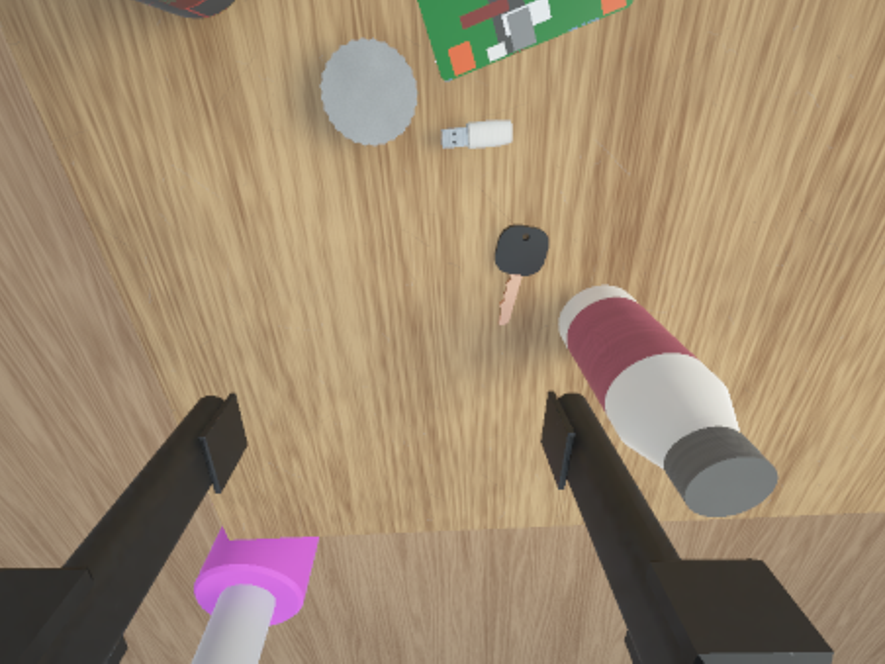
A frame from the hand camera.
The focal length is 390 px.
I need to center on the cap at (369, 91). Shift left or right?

Left, I think.

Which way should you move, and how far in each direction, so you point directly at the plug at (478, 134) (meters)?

Roughly 0.035 m right and 0.081 m up.

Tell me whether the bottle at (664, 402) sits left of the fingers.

Nope.

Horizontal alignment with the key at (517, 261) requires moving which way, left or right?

Confirmed: right.

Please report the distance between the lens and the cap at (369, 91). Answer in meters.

The depth is 0.163 m.

